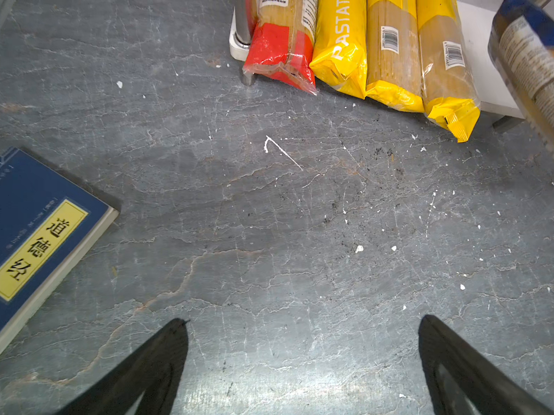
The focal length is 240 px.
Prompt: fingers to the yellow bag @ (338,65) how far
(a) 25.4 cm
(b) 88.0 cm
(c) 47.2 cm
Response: a

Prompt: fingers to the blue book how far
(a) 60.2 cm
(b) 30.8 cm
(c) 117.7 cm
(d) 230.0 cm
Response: b

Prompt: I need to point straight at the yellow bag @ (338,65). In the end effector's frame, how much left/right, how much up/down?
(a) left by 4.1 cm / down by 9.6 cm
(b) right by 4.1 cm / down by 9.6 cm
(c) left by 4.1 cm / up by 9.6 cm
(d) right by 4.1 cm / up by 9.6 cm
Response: d

